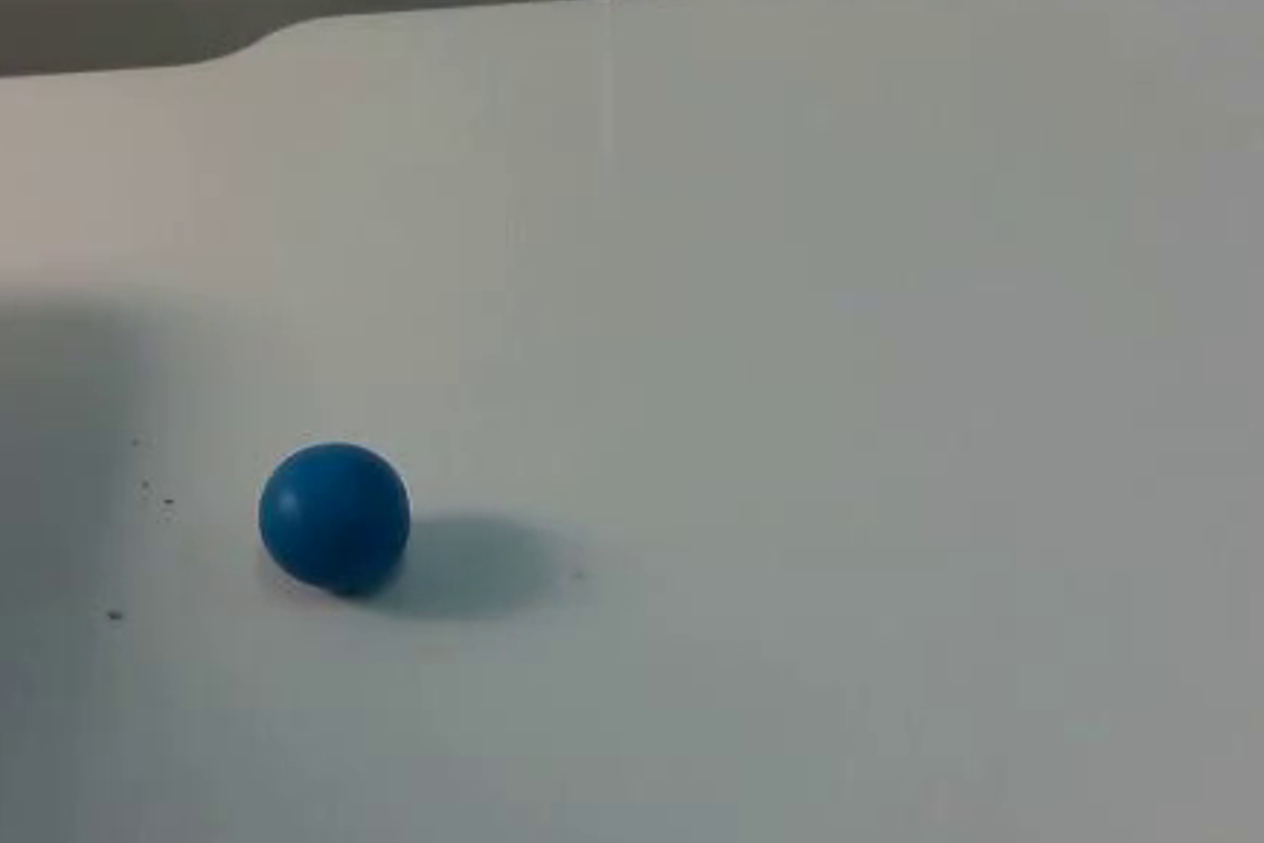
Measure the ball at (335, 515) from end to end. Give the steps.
Real size ≈ 4.3 cm
Endpoints: (335, 443), (335, 594)
Size in pixels = 594 − 443 = 151 px
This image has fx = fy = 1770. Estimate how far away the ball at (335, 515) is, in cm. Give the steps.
Distance = focal length × real size / size in pixels = 1770 × 4.3 / 151 = 50.4 cm
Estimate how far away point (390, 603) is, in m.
0.52
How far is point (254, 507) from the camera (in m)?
0.55
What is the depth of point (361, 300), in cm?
61.5
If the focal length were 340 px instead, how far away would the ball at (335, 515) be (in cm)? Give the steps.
Distance = focal length × real size / size in pixels = 340 × 4.3 / 151 = 9.7 cm
